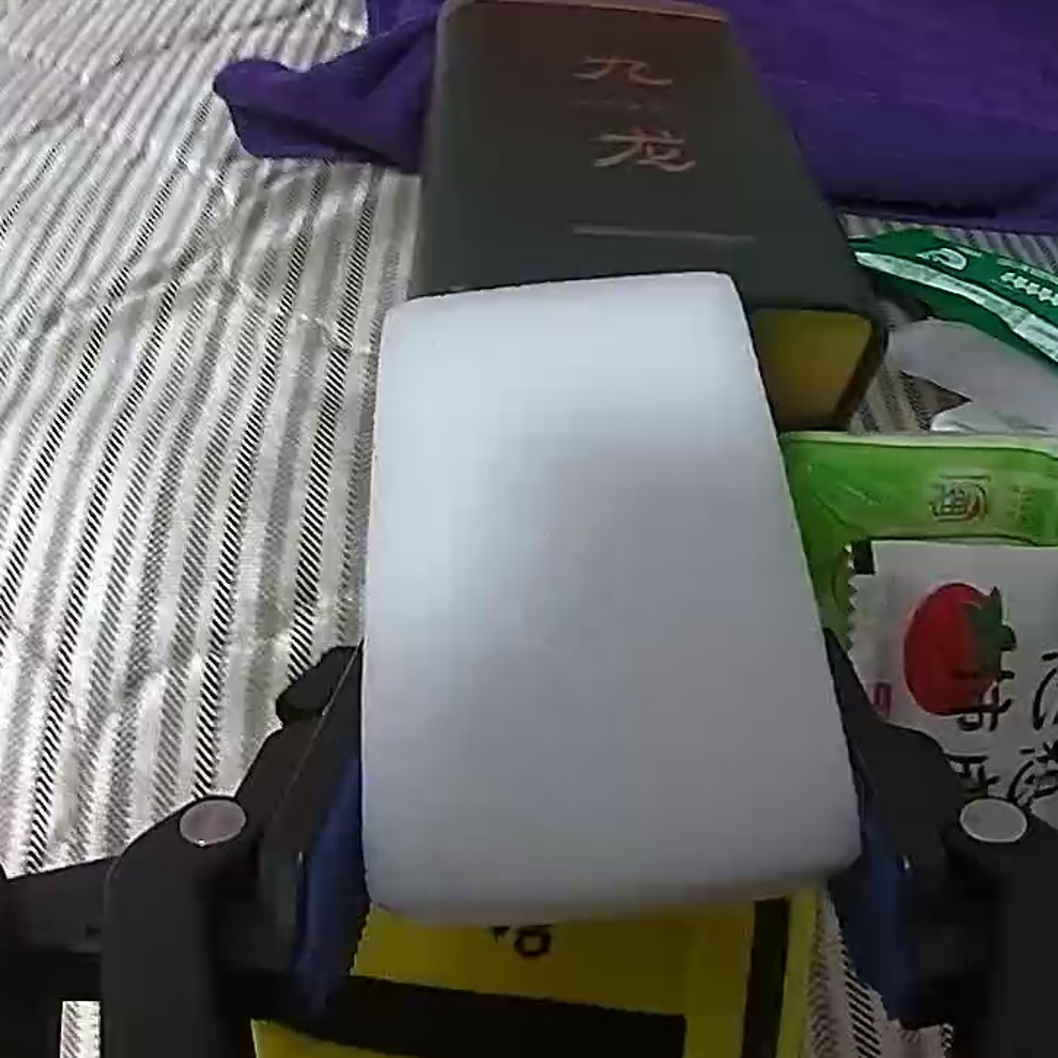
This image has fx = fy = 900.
Input: Am I right that the white foam sponge block near (601, 721) is wider than 24 millimetres?
Output: yes
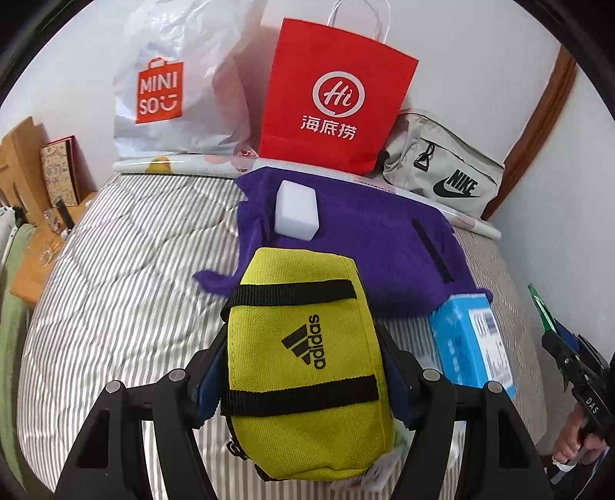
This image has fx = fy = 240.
Input: Am I right that the white block near (295, 204) is wider than 30 millimetres?
Output: yes
